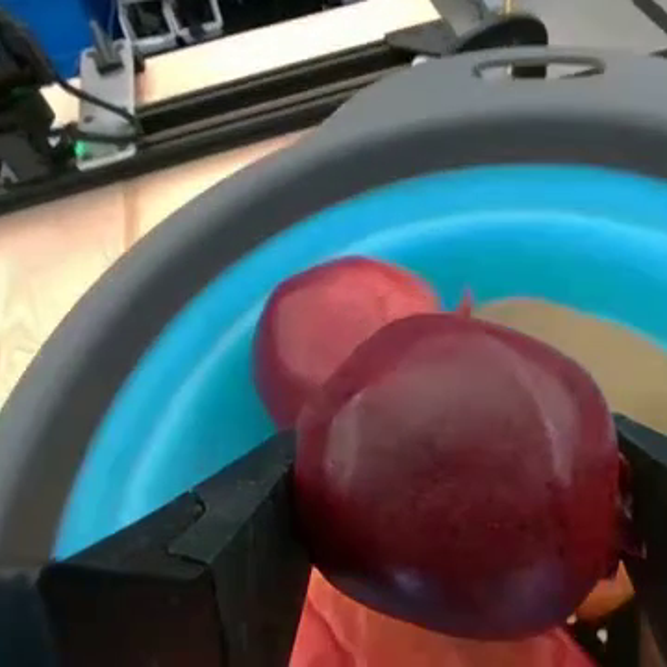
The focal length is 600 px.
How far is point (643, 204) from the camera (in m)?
0.149
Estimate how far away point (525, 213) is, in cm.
15.6
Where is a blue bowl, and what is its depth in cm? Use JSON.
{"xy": [138, 401], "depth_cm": 12.9}
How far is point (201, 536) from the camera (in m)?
0.063
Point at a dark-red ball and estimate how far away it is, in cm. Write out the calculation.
Position in the image: (456, 471)
Opposite edges: (294, 467), (620, 483)
Span in the image = sqrt((620 - 294)^2 + (483 - 467)^2) = 326 px
Actual span: about 4.6 cm
Distance = focal length * actual span / span in the image = 600 * 4.6 / 326 = 8.5 cm
